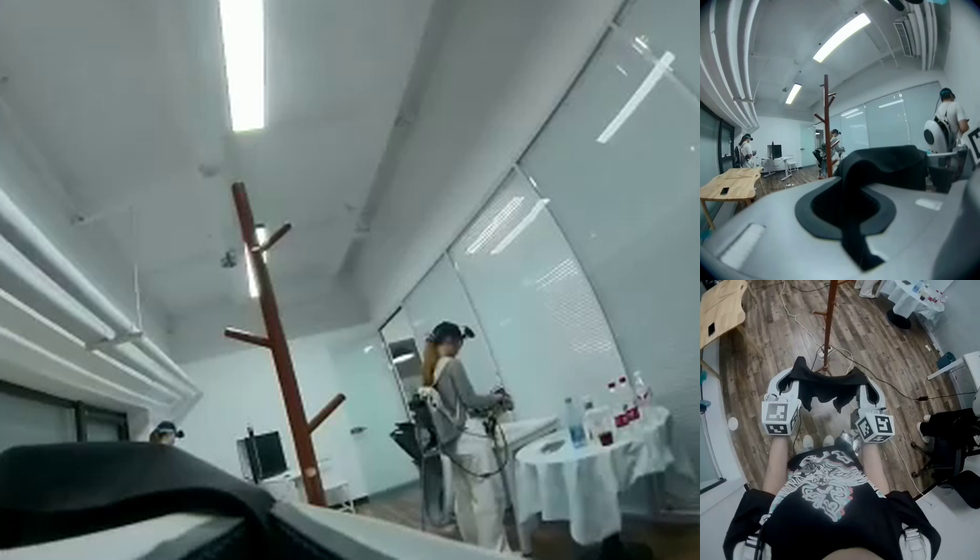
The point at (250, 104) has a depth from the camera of 1.69 m.
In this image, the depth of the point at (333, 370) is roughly 4.58 m.
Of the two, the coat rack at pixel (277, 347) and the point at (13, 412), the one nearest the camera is the coat rack at pixel (277, 347).
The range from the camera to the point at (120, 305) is 2.58 m.
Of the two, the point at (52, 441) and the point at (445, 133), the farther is the point at (445, 133).
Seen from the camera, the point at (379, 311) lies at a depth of 4.80 m.
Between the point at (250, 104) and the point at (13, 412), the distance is 2.51 m.
